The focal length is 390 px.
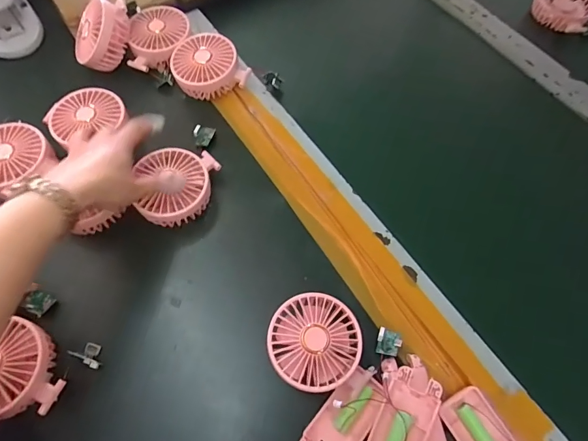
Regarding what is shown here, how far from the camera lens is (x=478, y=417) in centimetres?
37.4

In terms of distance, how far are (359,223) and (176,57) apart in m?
0.325

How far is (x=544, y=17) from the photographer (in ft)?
2.040

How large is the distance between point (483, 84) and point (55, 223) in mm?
678

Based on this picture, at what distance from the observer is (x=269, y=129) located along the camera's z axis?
517 millimetres

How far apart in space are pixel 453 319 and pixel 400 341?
0.065 m

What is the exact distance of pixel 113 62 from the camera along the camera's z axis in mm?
524

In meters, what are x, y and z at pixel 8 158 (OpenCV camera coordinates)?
(-0.324, -0.070, 0.440)

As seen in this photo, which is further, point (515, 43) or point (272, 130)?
point (515, 43)

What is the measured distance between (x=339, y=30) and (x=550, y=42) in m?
0.378

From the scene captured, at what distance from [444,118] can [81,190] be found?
0.646 meters

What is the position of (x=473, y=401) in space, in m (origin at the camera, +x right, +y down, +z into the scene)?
(0.171, 0.172, 0.381)

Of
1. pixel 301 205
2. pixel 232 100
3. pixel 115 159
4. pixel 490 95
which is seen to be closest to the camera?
pixel 115 159

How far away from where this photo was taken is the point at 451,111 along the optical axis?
73.1cm

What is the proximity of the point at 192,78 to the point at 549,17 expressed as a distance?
560mm

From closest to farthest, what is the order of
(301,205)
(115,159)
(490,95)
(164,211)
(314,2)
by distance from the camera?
(115,159) < (164,211) < (301,205) < (490,95) < (314,2)

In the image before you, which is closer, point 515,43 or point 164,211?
point 164,211

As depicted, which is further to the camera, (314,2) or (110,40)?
(314,2)

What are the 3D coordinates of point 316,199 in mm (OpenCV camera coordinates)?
(27, -26, 482)

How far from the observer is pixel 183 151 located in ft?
1.489

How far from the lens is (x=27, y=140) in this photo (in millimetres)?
451

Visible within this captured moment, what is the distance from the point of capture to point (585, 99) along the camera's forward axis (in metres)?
0.553

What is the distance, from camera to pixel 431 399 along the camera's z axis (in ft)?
1.186
